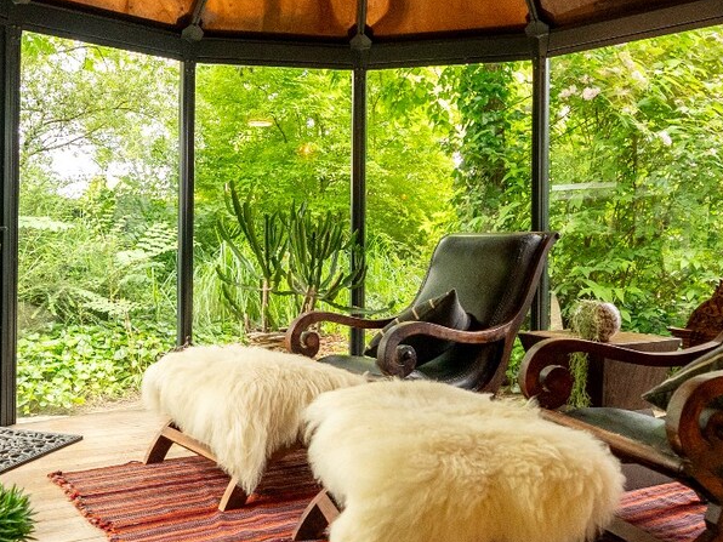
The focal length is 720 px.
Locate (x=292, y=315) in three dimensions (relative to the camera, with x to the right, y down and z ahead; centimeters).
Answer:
(-46, 28, 467)

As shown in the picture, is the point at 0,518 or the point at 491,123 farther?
the point at 491,123

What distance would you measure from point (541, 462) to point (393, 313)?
126 inches

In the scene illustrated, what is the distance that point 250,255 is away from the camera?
4.70 m

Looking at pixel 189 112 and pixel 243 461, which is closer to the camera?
pixel 243 461

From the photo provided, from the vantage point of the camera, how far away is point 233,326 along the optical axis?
185 inches

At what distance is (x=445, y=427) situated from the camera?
1.88 metres

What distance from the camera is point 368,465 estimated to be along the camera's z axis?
66.8 inches

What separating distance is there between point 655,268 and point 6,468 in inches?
144

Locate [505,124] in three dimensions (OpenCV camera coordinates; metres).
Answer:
(0.93, -0.98, 4.93)

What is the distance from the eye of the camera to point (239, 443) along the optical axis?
2385 millimetres

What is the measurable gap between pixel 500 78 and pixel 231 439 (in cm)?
342

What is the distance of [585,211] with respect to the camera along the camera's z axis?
15.4 ft

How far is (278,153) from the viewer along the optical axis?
4.87 meters

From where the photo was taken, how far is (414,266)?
5102 mm

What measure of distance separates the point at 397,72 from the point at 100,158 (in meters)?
2.08

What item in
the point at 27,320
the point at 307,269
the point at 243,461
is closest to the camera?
the point at 243,461

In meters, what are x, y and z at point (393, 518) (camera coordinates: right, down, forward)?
(0.06, 0.53, 1.61)

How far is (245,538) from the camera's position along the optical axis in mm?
2346

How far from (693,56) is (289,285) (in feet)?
9.21

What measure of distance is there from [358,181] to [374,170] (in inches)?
7.0

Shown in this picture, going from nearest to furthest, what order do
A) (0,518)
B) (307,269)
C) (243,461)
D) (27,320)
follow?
(0,518) → (243,461) → (27,320) → (307,269)

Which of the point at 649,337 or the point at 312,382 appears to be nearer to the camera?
the point at 312,382
